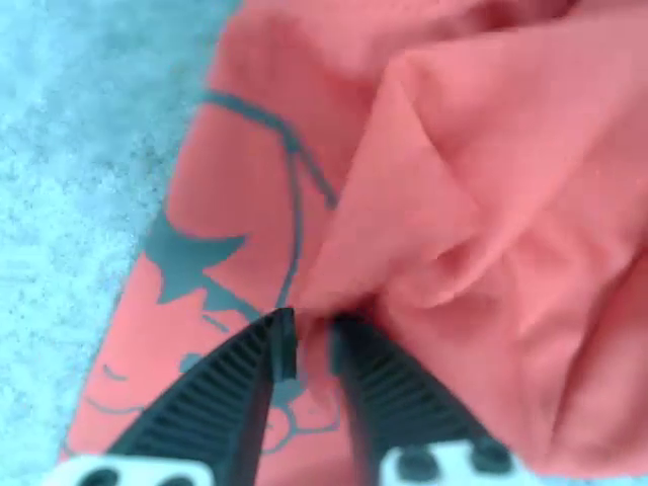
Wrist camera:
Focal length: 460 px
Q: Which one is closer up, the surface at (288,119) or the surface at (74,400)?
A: That's the surface at (288,119).
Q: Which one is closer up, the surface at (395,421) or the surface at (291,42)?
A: That's the surface at (395,421).
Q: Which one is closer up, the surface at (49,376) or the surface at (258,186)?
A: That's the surface at (258,186).
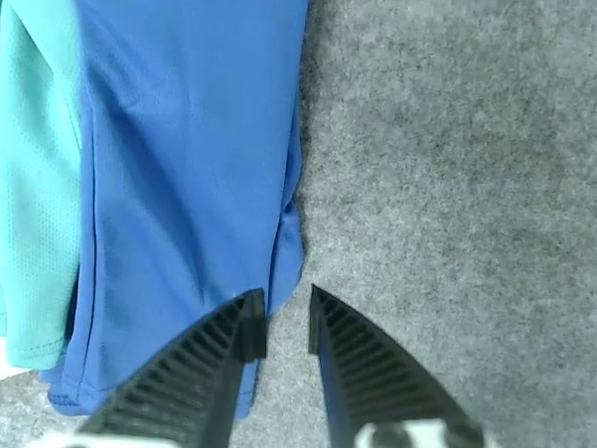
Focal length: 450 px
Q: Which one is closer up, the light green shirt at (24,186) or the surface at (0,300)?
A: That's the light green shirt at (24,186).
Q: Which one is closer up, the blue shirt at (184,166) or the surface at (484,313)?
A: That's the blue shirt at (184,166).
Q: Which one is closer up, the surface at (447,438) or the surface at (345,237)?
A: That's the surface at (447,438).
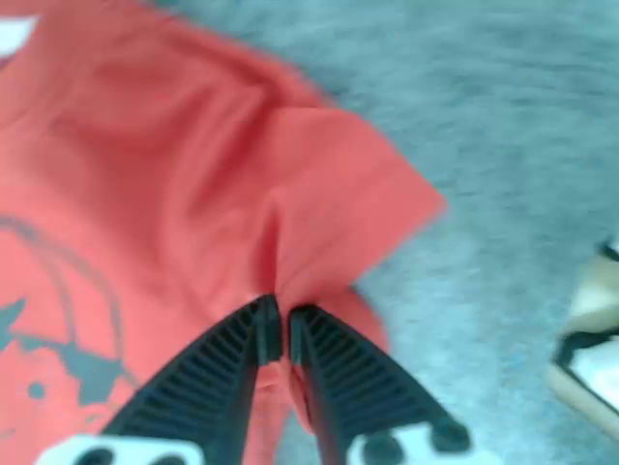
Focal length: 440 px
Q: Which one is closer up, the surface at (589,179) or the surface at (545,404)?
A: That's the surface at (589,179).
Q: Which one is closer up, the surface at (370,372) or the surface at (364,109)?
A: That's the surface at (370,372).
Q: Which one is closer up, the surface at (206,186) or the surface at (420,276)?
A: That's the surface at (206,186).
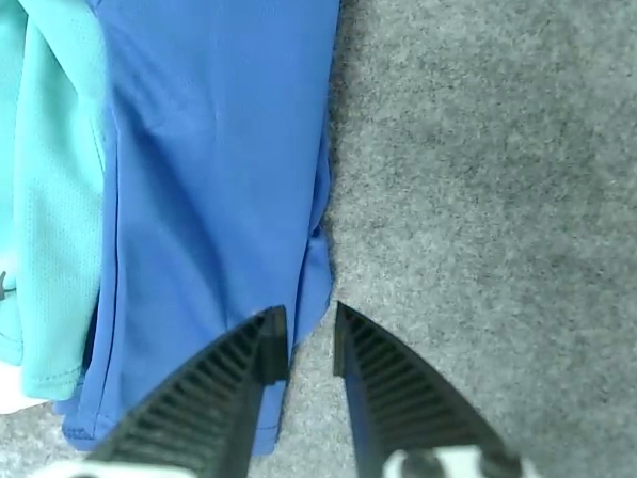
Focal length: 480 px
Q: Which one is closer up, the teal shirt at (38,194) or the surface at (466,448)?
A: That's the surface at (466,448).
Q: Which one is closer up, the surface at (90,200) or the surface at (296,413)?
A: That's the surface at (90,200).
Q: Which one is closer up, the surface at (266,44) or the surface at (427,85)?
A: That's the surface at (266,44).
